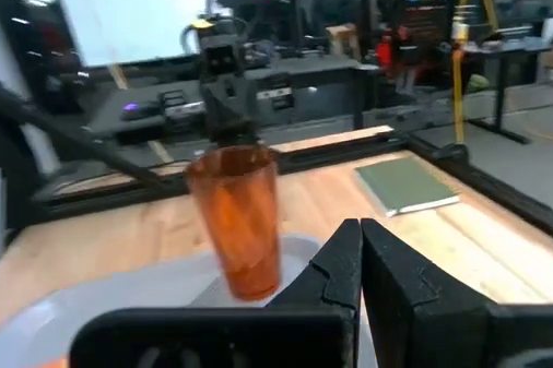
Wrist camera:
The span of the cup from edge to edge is 2.9 inches.
